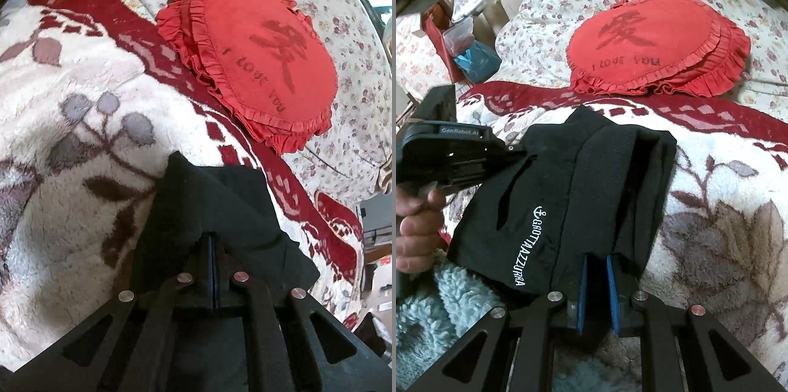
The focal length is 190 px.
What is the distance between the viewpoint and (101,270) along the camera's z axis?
0.092m

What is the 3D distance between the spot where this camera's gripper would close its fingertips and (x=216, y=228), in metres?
0.015

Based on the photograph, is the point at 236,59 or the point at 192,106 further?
the point at 236,59

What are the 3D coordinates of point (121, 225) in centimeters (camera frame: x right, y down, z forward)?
(-4.5, 1.8, 10.5)

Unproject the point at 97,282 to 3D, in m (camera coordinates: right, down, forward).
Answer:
(-0.057, 0.049, 0.088)

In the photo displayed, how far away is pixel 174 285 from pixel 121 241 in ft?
0.152

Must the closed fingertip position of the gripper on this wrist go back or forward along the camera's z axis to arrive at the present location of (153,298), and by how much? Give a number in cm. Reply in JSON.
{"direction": "back", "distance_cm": 5.9}

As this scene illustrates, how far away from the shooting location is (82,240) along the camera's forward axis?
3.49 inches

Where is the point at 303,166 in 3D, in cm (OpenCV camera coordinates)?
(33.6, -9.5, 51.0)

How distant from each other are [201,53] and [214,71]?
3.3 centimetres

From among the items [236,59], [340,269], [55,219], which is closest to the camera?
[55,219]

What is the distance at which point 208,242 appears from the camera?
112 millimetres

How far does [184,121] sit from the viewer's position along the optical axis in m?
0.158

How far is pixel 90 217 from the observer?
9.4 cm

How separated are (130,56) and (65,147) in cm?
10.9

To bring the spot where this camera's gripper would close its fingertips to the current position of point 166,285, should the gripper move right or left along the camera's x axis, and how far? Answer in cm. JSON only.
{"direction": "left", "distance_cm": 2.1}

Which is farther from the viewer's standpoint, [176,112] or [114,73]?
[176,112]

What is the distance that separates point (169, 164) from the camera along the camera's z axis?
5.08 inches

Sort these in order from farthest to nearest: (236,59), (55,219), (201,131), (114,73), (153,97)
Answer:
(236,59) → (201,131) → (153,97) → (114,73) → (55,219)

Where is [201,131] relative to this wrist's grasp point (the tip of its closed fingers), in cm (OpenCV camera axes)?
(-0.2, -9.7, 4.1)

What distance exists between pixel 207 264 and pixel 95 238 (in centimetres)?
6.5

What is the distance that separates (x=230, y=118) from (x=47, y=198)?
0.699ft

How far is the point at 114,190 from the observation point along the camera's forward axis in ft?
0.352

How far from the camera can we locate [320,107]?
0.951 ft

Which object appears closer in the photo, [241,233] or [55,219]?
[55,219]

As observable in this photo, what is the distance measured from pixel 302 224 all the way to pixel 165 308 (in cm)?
32.4

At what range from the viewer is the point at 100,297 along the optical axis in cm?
8.6
